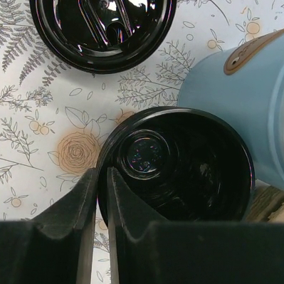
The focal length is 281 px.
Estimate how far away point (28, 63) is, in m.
0.252
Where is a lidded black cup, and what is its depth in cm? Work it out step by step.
Pixel: (104, 11)
Endpoints: (33, 19), (172, 19)
Size in the image = 172 - 33 = 139 px
True size ≈ 8.5 cm
Distance = focal length * true size / size in the image = 281 * 8.5 / 139 = 17.2 cm
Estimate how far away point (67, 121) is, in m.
0.262
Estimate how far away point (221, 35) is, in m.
0.261
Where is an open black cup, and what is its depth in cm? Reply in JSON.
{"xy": [183, 163], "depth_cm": 20.3}
